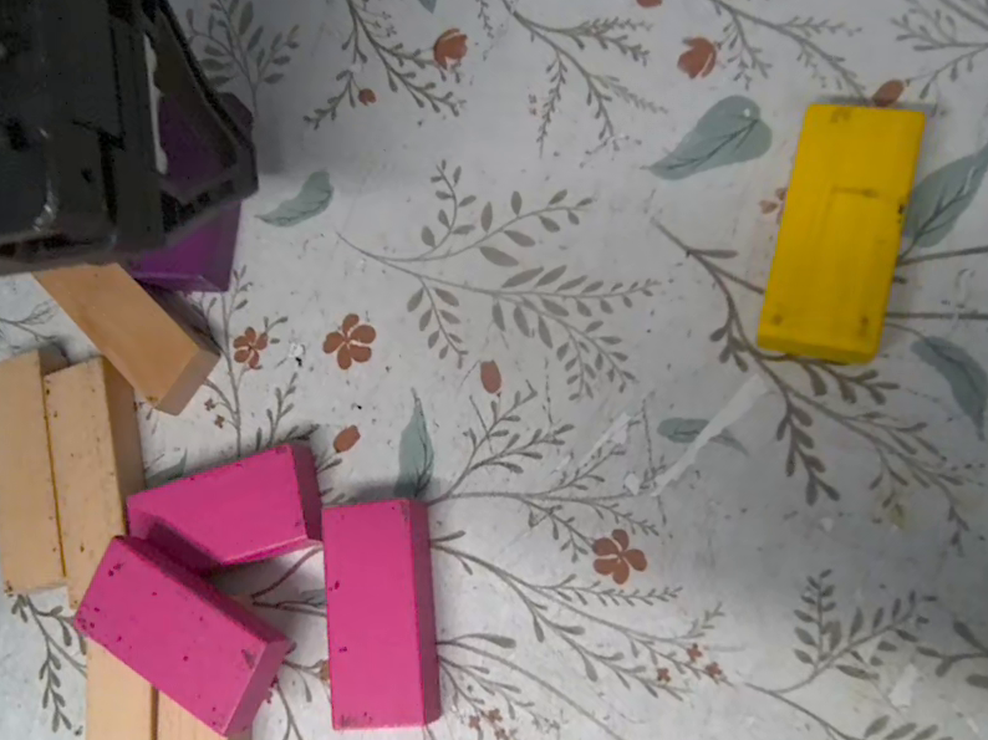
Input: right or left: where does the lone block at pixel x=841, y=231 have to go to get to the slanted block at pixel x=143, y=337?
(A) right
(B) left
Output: B
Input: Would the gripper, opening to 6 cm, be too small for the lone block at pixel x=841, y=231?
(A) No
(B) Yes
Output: A
